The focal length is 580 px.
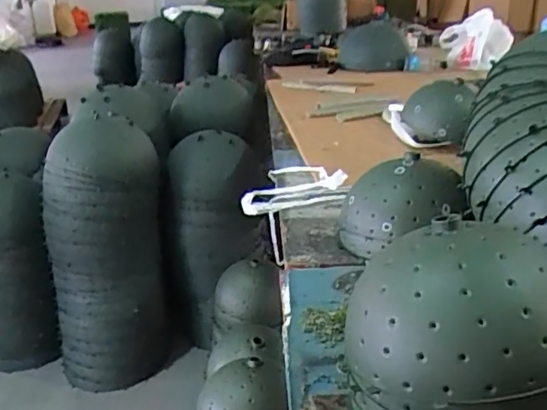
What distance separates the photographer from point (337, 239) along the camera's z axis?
888mm

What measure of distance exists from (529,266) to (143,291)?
1.401 m

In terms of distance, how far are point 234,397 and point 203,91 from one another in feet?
5.007

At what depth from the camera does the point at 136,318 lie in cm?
169.5

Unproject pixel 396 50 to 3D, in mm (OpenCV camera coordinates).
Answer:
(477, -600, 2241)

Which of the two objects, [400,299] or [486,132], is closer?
[400,299]

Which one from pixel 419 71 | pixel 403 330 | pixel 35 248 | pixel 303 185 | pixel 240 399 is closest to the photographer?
pixel 403 330

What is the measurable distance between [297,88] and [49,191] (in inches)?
36.31

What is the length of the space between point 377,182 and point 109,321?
109.5 cm

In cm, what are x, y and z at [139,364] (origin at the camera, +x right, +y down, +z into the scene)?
(-40.1, 47.7, 172.4)

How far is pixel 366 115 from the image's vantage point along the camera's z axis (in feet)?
5.218

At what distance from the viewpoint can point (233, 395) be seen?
3.292 ft

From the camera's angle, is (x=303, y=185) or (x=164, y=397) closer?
(x=303, y=185)

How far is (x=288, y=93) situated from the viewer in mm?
2150

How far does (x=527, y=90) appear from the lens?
68.7cm

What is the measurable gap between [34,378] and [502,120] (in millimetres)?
1681

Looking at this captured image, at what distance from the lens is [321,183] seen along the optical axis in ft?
3.569

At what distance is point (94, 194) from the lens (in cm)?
162.0

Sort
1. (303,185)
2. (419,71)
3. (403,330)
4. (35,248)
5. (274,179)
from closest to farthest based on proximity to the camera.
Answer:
(403,330) → (303,185) → (274,179) → (35,248) → (419,71)

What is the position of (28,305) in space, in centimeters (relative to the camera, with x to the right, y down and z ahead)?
(-79.8, 33.0, 188.2)

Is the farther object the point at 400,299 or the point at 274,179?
the point at 274,179

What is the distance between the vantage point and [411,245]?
47.8 centimetres

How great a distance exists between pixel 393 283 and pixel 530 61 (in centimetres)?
40.5
